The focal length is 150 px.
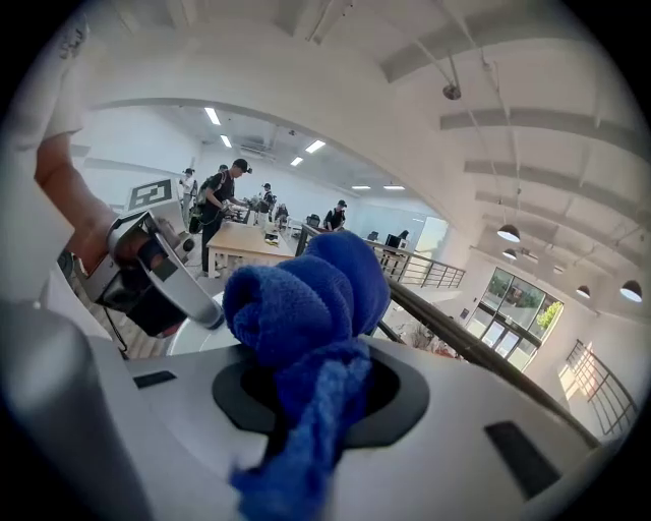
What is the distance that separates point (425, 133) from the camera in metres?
2.041

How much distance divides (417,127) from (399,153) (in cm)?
69.9

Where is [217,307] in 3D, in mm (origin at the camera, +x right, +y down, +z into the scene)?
(-95, 44, 115)

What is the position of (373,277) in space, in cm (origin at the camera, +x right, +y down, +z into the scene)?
(3.0, 1.2, 9.4)

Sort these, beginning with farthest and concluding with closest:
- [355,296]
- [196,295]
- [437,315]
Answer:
[437,315] > [196,295] > [355,296]

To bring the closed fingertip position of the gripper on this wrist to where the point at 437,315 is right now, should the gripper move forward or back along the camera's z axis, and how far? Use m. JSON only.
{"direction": "forward", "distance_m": 0.397}

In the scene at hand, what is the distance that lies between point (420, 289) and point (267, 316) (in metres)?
4.889

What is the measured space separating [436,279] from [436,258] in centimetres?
69.3

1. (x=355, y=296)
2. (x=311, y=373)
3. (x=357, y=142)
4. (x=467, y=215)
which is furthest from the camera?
(x=467, y=215)

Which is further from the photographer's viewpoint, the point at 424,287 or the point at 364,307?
the point at 424,287

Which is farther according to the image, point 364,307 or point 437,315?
point 437,315

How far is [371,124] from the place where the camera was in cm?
170.8

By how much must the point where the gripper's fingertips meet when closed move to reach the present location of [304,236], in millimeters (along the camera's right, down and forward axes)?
(-263, -323, 1841)

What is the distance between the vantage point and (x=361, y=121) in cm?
164.5

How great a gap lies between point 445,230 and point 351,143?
411.2 centimetres

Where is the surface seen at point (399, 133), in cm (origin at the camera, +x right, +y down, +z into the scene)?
(115.3, -194.5, 189.5)

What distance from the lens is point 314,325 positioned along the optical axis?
7.0 centimetres

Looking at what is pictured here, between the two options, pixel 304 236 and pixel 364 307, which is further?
pixel 304 236

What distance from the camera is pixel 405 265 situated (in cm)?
330.8

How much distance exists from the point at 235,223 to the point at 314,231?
4.354 feet

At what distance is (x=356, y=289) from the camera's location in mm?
88

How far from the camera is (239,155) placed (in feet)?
14.667

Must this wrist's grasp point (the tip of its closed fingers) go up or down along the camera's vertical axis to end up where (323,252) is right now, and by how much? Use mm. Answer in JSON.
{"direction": "up", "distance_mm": 56}

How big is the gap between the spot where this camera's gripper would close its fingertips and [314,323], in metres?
0.042

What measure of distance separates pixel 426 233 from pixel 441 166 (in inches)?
96.46

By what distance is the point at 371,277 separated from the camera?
3.67 inches

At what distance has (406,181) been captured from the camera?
234.5cm
